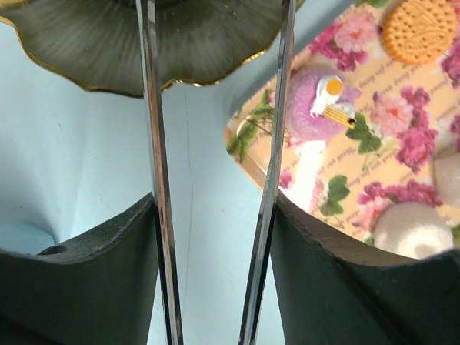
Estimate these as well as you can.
To pan the camera from the purple cake at 313,118 toward the white cake at 410,229, which way should it not turn, left or right?
=> left
Project the centers of the round orange cake at 424,25 and the purple cake at 313,118 onto the image's horizontal axis. Which end of the resulting interval, left or right, comes from the round orange cake at 424,25?
=> right
If the image is read out row by row starting from the top, is the purple cake at 313,118 reached after the white cake at 410,229?
=> no
